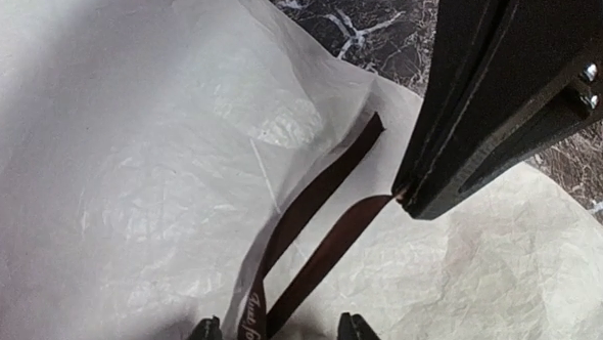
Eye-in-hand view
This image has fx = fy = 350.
Going by the picture, should the paper seen at column 146, row 111 be shifted left or right to make it less off-centre?
Right
Placing a thin print of this photo face down on a lightbox and looking down through the paper, which side would the paper seen at column 146, row 111 appear on: left or right?
Right
